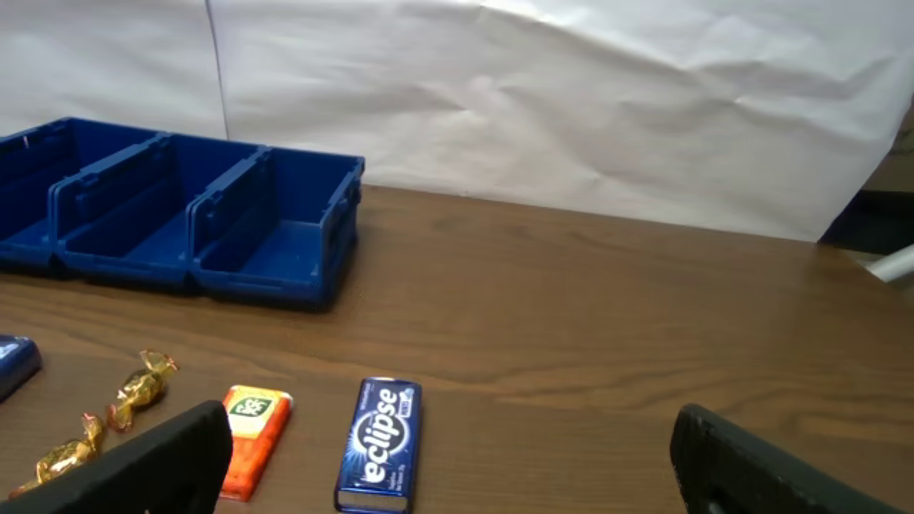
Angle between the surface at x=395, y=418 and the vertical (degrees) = 89°
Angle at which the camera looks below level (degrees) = 30°
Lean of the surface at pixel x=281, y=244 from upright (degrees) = 89°
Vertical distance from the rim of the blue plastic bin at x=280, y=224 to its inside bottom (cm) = 8.0 cm
